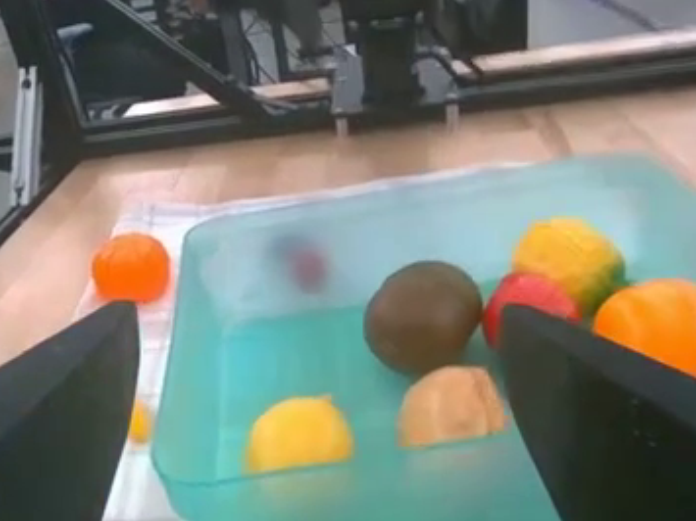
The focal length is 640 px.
How far does point (504, 163) lie from the point of view of this shot? A rough figure will do.

54 cm

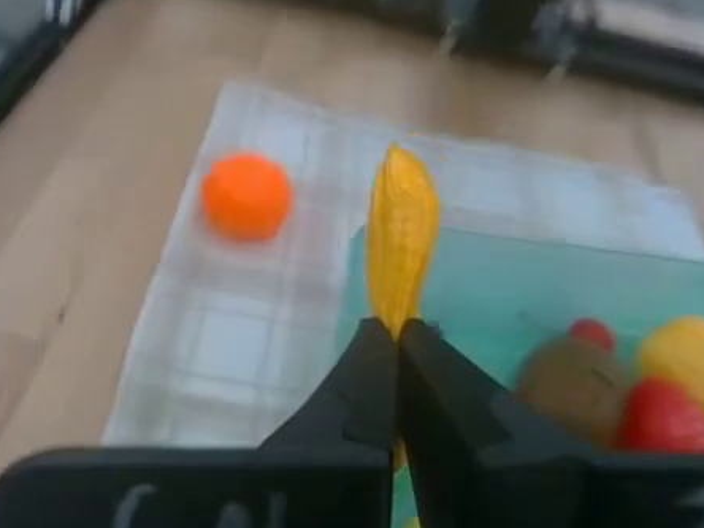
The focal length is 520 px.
How far does point (606, 256) lie from the point of view of this shot? A rough figure will do.

27 cm

